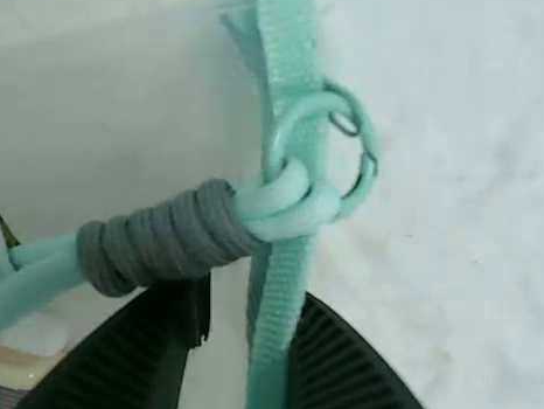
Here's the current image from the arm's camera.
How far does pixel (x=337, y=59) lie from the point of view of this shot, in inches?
about 5.1 inches

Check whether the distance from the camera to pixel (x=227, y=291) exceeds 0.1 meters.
yep

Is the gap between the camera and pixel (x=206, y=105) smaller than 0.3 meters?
yep

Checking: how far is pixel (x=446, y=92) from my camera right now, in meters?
about 0.131 meters

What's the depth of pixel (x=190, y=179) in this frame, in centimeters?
about 13.7 centimeters

